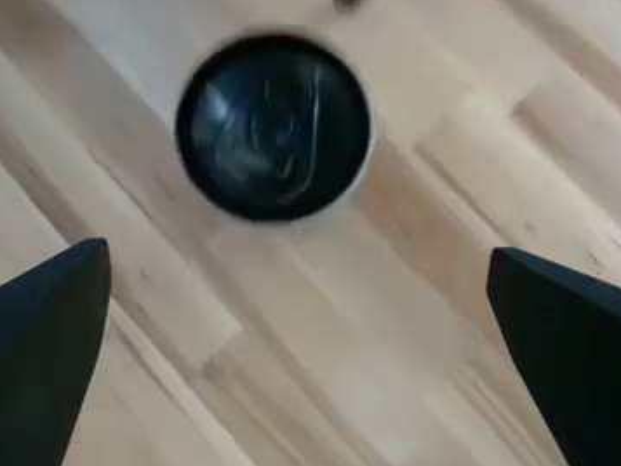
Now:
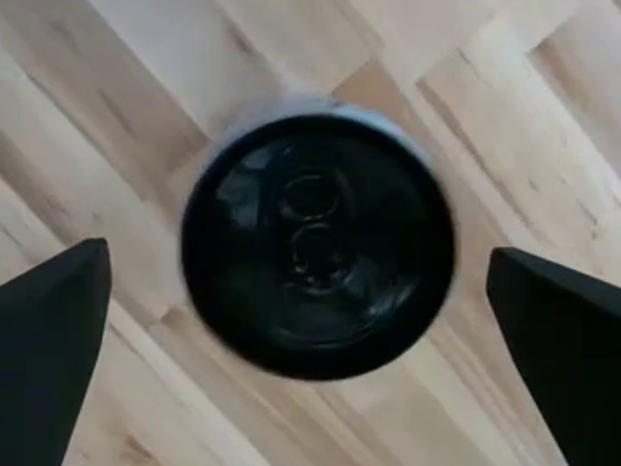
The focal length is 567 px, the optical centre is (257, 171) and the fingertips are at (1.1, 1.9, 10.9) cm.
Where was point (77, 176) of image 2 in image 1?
[132, 242]
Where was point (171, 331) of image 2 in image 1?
[211, 386]
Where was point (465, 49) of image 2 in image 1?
[452, 117]
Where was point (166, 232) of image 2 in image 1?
[206, 288]
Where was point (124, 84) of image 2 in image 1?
[173, 165]
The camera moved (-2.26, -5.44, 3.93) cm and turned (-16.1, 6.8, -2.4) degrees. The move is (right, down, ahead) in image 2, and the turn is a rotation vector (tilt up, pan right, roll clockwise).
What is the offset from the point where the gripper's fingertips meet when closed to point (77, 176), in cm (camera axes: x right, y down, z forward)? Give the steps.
Same point in image 1: (132, 242)
Lens distortion: small
With the camera's turn undone = (132, 242) rotated by (16.1, -6.8, 2.4) degrees = (58, 74)
Disparity in y = 74 − 176 = -102 px
Pixels from centre = 74 − 171 = -97 px
Depth = (focal length × move down − pixels from centre × move ahead) / disparity = (567 × (-5.44) − (-97) × 3.93) / (-102) = (-3084.48 − (-381.21)) / (-102) = -2703.27 / (-102) = 26.5 cm
Right of the camera = (x − centre x) × depth / focal length = (77 − 257) × 26.5 / 567 = -8.4 cm
Down from the camera = (y − centre y) × depth / focal length = (176 − 171) × 26.5 / 567 = 0.2 cm
Offset = (right, down, depth) − fingertips = (-8.4, 0.2, 26.5) − (1.1, 1.9, 10.9) = (-9.5, -1.7, 15.6) cm
Between the fingers? no
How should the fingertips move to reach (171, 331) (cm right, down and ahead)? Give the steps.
Same point in image 1: (211, 386)
Lens distortion: small
With the camera's turn undone = (211, 386) rotated by (16.1, -6.8, 2.4) degrees = (142, 216)
Disparity in y = 216 − 331 = -115 px
Pixels from centre = 216 − 171 = 45 px
Depth = (focal length × move down − pixels from centre × move ahead) / disparity = (567 × (-5.44) − 45 × 3.93) / (-115) = (-3084.48 − 176.85) / (-115) = -3261.33 / (-115) = 28.4 cm
Right of the camera = (x − centre x) × depth / focal length = (171 − 257) × 28.4 / 567 = -4.3 cm
Down from the camera = (y − centre y) × depth / focal length = (331 − 171) × 28.4 / 567 = 8.0 cm
Offset = (right, down, depth) − fingertips = (-4.3, 8.0, 28.4) − (1.1, 1.9, 10.9) = (-5.4, 6.1, 17.5) cm
Between the fingers? no
